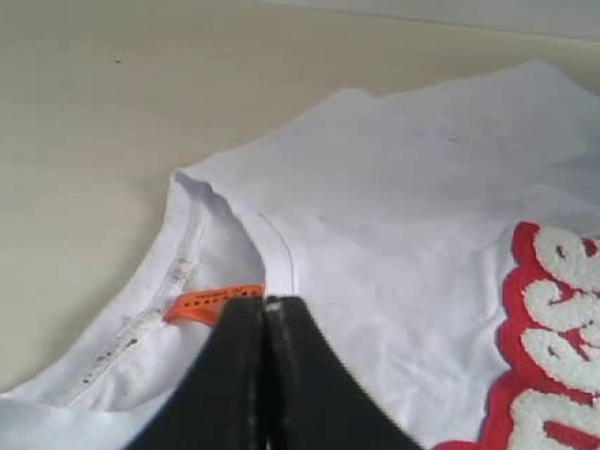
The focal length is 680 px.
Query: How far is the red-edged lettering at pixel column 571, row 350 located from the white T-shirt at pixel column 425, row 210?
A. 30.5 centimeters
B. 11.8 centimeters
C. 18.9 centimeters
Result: B
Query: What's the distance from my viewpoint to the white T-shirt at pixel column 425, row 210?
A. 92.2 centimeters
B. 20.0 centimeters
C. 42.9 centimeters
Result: C
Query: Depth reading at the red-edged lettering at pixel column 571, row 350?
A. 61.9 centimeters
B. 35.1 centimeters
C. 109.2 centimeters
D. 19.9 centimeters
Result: B
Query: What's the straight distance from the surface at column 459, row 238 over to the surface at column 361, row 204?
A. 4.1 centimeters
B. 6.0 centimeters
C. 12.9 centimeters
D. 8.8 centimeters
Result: B
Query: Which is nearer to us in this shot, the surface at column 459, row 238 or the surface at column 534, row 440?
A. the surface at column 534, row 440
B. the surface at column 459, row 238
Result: A
